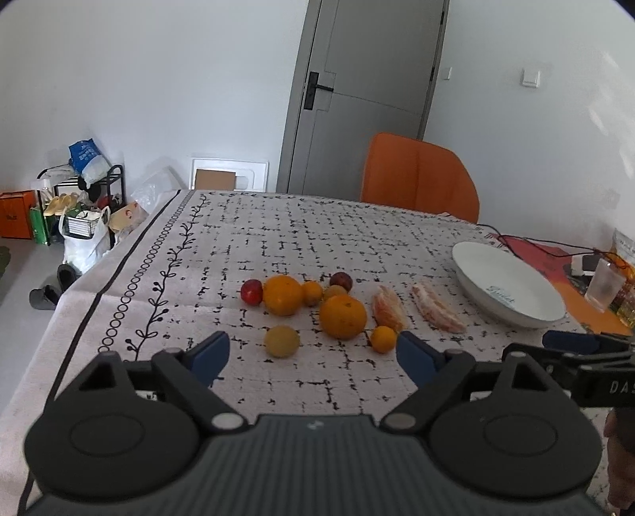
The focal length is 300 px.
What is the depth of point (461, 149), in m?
1.385
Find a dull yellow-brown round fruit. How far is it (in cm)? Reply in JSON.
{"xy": [281, 339], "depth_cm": 23.0}
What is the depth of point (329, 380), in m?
0.222
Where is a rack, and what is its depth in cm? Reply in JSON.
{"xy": [115, 174], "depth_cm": 147.4}
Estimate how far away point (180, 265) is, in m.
0.310
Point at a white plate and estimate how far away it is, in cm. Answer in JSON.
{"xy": [503, 285], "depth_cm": 40.4}
